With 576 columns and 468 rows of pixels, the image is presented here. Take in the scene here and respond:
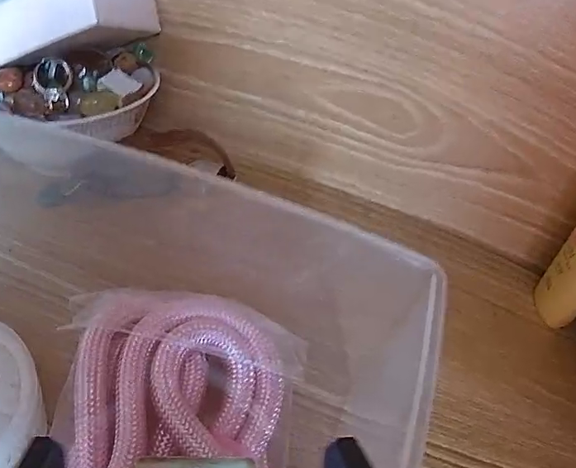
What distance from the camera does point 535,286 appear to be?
0.31 m

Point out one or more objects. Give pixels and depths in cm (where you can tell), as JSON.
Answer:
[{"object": "white box", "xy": [72, 9], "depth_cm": 21.9}, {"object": "pink rope", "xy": [175, 427]}, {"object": "wooden bench", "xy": [489, 121], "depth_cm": 27.8}, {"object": "clear plastic bin", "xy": [398, 352]}]

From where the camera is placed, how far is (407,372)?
5.77 inches

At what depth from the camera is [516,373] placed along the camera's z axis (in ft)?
0.81

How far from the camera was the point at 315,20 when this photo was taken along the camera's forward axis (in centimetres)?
27.0

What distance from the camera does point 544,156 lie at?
279 millimetres

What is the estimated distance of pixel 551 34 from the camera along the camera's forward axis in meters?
0.24

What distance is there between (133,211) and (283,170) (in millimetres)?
147

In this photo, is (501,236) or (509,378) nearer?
(509,378)

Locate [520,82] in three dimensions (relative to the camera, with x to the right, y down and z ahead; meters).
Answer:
(0.132, -0.088, 0.259)

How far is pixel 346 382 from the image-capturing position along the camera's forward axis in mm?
212

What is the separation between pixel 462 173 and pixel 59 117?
0.751 ft

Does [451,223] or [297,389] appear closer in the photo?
[297,389]

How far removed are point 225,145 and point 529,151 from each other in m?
0.19

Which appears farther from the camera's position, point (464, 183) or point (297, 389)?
point (464, 183)

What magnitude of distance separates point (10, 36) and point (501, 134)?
27.5cm

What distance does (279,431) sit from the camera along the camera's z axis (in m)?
0.19

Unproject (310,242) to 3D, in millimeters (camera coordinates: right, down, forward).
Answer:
(8, 3, 181)
